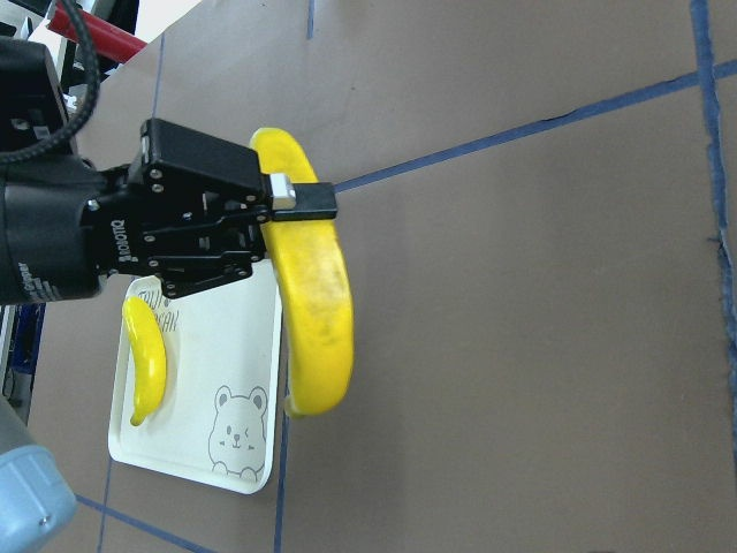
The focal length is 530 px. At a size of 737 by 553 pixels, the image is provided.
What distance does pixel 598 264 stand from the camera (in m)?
0.371

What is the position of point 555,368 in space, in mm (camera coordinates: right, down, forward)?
(132, 66, 378)

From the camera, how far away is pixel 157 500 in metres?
0.695

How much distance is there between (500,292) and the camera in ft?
1.371

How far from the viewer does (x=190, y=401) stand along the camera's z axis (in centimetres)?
68.3

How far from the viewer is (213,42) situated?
0.817 metres

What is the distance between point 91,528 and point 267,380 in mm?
465

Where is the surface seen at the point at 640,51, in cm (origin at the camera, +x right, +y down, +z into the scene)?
(19.2, -15.9, 37.7)

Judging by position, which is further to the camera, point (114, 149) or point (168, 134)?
point (114, 149)

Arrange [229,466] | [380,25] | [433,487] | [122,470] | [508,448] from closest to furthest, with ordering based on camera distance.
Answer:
[508,448], [433,487], [380,25], [229,466], [122,470]

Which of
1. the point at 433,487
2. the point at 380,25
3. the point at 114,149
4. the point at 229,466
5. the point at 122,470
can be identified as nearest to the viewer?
the point at 433,487

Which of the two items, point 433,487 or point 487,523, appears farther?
point 433,487

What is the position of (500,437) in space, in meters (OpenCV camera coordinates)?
(0.097, 0.121, 0.397)

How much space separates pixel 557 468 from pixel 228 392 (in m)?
0.399

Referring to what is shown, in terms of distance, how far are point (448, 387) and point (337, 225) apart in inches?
8.42

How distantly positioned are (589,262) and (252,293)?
1.285ft

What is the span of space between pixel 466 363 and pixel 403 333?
0.070 meters

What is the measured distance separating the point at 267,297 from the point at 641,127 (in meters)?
0.411

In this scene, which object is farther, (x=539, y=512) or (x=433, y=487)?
(x=433, y=487)

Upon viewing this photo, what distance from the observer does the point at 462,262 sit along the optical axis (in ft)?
1.465

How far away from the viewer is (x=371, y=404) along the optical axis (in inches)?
19.09

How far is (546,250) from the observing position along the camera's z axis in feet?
1.306

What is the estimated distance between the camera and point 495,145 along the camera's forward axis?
1.459 feet
